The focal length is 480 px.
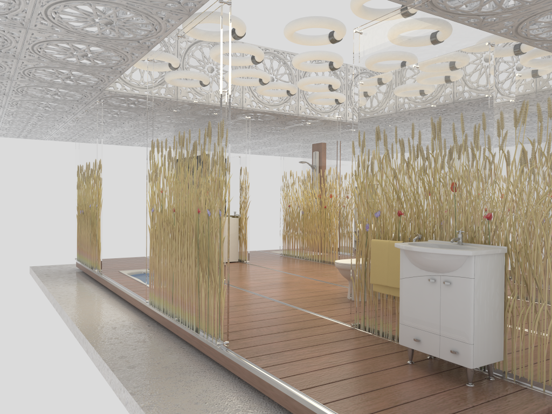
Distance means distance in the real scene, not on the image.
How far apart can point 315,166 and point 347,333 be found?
513 cm

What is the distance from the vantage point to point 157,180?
4755 millimetres

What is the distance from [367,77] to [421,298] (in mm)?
1906

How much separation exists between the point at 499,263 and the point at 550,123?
88 cm

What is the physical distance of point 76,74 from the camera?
6482 millimetres

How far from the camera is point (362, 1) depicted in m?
4.53

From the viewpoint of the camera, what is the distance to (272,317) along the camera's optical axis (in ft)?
14.9

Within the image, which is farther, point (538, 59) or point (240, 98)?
point (240, 98)

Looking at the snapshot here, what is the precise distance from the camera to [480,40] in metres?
3.11

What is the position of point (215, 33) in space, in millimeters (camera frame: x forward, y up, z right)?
(3612, 1309, -458)

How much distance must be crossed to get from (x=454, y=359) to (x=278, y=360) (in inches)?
45.4

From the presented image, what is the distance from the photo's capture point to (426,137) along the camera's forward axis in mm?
3482

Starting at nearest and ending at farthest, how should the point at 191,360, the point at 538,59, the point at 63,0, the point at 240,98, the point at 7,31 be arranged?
the point at 538,59, the point at 191,360, the point at 63,0, the point at 7,31, the point at 240,98

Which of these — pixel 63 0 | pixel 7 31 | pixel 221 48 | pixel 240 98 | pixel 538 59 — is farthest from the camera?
pixel 240 98

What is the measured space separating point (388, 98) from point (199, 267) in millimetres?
2026

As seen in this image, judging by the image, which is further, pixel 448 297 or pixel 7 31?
pixel 7 31

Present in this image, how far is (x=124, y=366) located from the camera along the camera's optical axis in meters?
3.65

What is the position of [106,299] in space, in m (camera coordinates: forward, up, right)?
(6.07, -1.18, -2.15)

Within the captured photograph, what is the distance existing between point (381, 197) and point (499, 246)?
108 centimetres

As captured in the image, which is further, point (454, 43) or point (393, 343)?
point (393, 343)

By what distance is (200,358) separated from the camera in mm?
3836

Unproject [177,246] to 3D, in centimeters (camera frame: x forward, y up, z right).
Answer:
(428, -35, -88)

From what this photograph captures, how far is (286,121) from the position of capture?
10.0 metres
